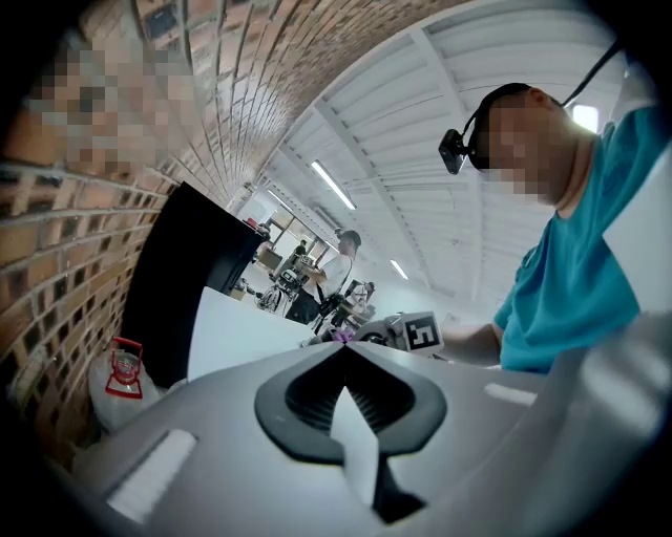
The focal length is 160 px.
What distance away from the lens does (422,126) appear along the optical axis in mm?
1265

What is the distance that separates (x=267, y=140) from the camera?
49.84 inches

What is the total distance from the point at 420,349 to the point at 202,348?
46.3 cm

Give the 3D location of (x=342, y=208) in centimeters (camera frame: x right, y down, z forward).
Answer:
(11.4, -149.8, 404.5)

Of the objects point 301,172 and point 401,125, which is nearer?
point 401,125

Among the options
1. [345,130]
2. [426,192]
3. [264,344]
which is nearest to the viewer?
[264,344]

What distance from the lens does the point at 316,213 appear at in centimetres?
454.7

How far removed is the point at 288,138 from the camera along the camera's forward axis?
263.1 cm

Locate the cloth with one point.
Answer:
[342, 336]

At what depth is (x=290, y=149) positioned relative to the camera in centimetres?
291.5

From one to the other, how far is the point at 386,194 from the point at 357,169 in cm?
68.3

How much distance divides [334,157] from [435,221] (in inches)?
84.44

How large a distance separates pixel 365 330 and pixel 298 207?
4.88 metres

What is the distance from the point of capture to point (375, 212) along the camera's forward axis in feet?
11.32

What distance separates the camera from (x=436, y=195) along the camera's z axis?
203.5cm

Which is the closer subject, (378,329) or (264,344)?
(378,329)

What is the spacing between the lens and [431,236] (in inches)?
118.16

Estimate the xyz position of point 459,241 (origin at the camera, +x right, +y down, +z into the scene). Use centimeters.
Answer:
(225.6, -43.5, 254.5)
